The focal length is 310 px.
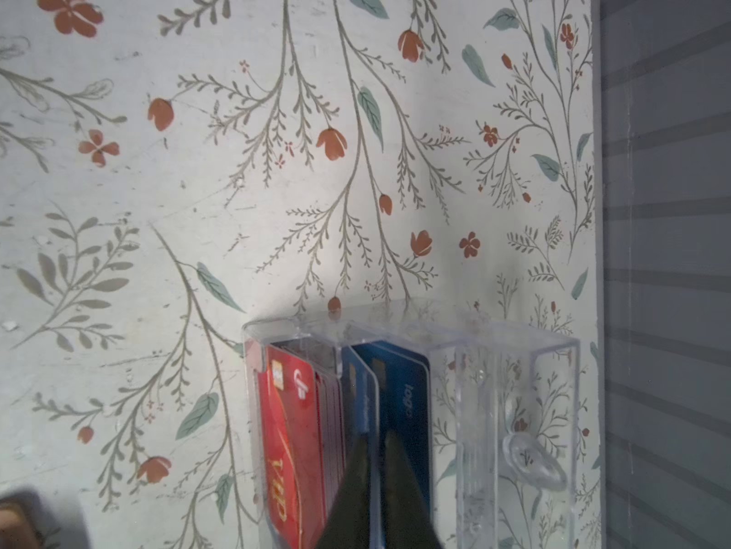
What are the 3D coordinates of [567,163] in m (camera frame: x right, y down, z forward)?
(0.162, -0.084, 0.242)

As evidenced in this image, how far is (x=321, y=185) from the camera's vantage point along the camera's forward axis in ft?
0.535

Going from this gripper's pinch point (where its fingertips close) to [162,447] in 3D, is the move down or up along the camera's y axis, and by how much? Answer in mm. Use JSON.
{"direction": "down", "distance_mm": 22}

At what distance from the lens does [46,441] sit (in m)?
0.125

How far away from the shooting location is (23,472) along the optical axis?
12.3 centimetres

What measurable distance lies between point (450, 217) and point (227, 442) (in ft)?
0.565

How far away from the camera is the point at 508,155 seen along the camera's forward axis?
8.49 inches

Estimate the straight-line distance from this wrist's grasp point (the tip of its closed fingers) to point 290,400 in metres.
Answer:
0.044

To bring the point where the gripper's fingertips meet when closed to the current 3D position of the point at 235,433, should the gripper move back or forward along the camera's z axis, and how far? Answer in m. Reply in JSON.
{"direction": "forward", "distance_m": 0.060}

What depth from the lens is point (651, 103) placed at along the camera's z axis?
25.4 centimetres

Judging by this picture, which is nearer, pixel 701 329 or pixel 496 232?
pixel 496 232

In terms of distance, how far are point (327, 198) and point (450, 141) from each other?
90mm

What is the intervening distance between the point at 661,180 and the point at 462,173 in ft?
0.654

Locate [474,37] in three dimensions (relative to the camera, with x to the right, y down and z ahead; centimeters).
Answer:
(7.0, -14.2, 19.6)

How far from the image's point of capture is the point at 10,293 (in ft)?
0.388

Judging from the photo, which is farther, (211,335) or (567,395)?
(567,395)

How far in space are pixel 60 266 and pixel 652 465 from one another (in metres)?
0.475

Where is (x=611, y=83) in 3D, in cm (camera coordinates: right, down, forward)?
(22.8, -16.5, 27.7)

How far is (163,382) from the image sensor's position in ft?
0.460

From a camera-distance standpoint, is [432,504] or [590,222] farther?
[590,222]

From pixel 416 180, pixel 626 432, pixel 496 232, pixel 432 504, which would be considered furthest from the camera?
pixel 626 432

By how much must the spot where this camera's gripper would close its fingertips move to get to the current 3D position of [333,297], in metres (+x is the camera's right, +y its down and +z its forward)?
(-0.020, -0.039, 0.076)

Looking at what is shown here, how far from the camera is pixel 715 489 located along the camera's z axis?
0.255m

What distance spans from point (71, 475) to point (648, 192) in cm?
42.2

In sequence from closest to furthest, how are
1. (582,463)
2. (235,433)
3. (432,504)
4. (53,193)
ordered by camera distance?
(432,504) → (53,193) → (235,433) → (582,463)

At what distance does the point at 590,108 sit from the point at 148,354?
0.343 metres

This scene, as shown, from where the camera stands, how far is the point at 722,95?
8.54 inches
